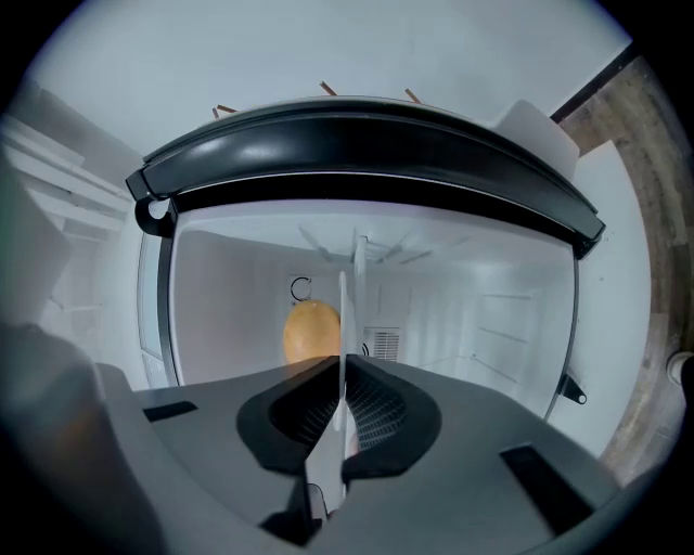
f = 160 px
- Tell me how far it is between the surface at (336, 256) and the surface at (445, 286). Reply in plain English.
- The surface at (445, 286) lies at a distance from the surface at (336, 256) of about 0.225 metres.
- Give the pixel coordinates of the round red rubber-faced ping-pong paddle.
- This photo doesn't show any round red rubber-faced ping-pong paddle.
